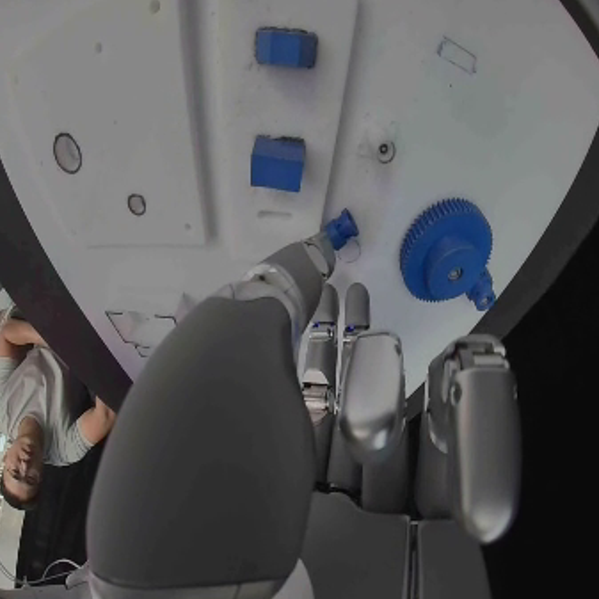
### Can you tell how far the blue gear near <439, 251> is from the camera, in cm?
Roughly 12.4 cm.

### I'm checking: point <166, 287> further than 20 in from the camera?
No.

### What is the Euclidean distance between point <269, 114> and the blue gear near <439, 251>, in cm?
They're about 10.4 cm apart.

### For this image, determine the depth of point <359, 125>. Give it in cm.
About 10.4 cm.

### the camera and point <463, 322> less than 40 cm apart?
Yes.

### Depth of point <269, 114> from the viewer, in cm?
It's about 9.5 cm away.

